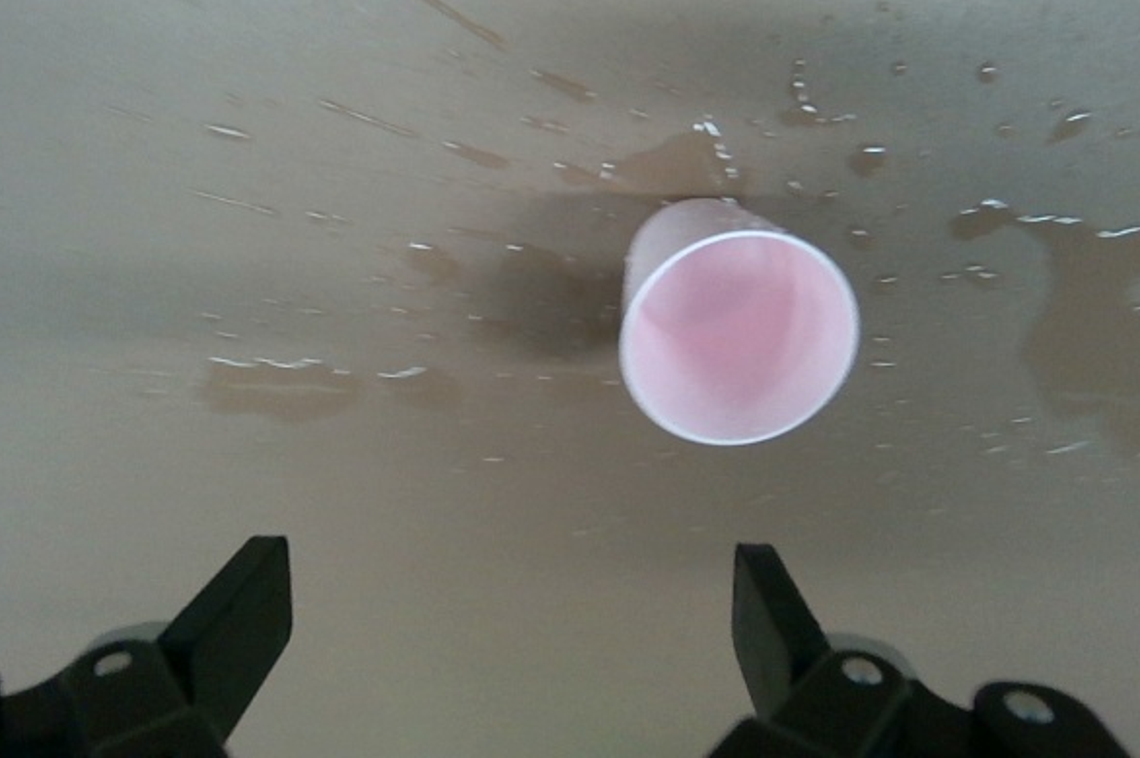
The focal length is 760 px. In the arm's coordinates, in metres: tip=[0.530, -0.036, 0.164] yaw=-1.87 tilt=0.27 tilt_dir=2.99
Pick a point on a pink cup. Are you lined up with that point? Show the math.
Pink cup: at (720, 302)
Going straight down, the gripper lands at: (518, 301)
Gap right in the image: about 0.089 m
Gap up in the image: about -0.003 m
Image right, in the arm's axes = (cos(yaw), sin(yaw)) = (cos(-1.87), sin(-1.87)) = (-0.295, -0.956)
Image up, in the arm's axes = (-sin(yaw), cos(yaw)) = (0.956, -0.295)
Move = gap right * image right + gap up * image up = 0.089 * (-0.295, -0.956) + (-0.003) * (0.956, -0.295) = (-0.029, -0.084) m
Goal = tip + move = (0.530, -0.036) + (-0.029, -0.084) = (0.501, -0.120) m
Length of the move = sqrt((-0.029)^2 + (-0.084)^2) = 0.089 m
Lined up (within 0.02 m)? 0.089 >= 0.02, so no
